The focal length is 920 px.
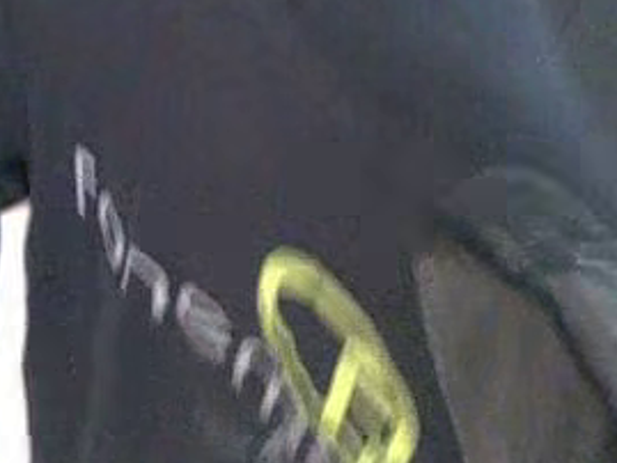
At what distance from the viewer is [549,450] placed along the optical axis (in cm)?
7.8

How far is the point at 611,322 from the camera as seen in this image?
0.243 feet

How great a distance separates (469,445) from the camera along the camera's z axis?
0.091m

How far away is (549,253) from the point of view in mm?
82

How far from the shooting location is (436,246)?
0.316ft
